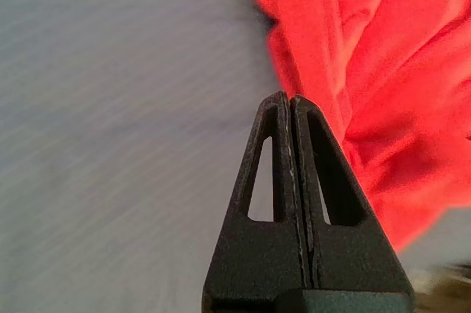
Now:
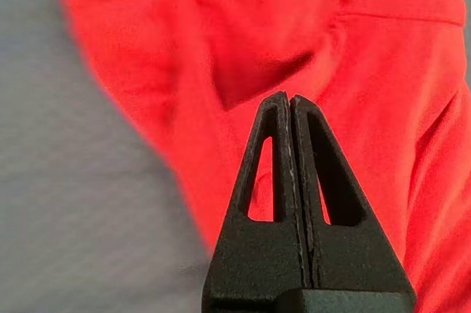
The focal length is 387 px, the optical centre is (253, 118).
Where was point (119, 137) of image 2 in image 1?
out of view
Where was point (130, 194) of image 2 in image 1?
[229, 39]
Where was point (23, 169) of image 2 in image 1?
[151, 0]
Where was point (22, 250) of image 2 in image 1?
[147, 69]
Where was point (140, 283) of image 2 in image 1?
[231, 115]
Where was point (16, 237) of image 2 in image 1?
[143, 57]
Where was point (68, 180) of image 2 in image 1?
[183, 17]
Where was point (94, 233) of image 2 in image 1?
[200, 66]
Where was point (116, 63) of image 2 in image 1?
out of view
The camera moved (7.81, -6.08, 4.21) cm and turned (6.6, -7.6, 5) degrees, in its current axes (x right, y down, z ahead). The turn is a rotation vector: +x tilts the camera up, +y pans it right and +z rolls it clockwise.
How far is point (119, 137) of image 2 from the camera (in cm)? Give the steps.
Match in image 1: out of view, so can't triangulate
Depth ≈ 19.9 cm
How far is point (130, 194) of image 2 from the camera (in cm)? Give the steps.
Match in image 1: (229, 39)
Lens distortion: small
Without the rotation = (229, 39) rotated by (-6.6, 7.6, -5) degrees = (276, 85)
Disparity in x = 276 − 130 = 146 px
Pixels from centre = 276 − 253 = 23 px
Depth = (focal length × move right − pixels from centre × move ahead) / disparity = (387 × 7.81 − 23 × 4.21) / 146 = (3022.47 − 96.83) / 146 = 2925.64 / 146 = 20.0 cm
